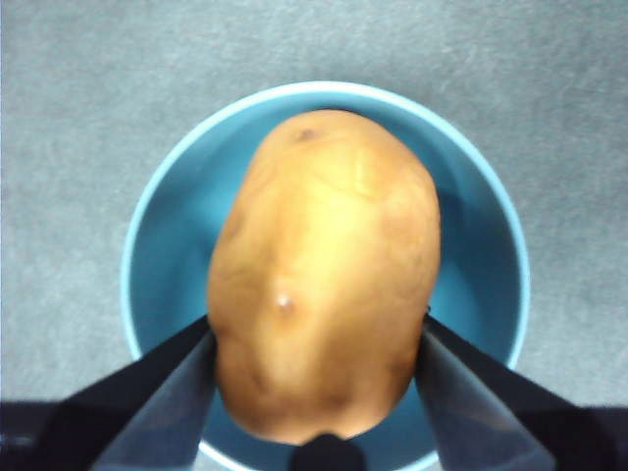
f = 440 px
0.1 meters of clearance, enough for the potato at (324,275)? yes
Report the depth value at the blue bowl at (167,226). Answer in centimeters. approx. 14.8 centimeters
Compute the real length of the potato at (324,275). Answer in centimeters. approx. 8.0 centimeters
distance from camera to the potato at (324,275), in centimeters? approx. 9.1 centimeters
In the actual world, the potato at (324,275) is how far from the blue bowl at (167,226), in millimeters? approx. 77 millimeters
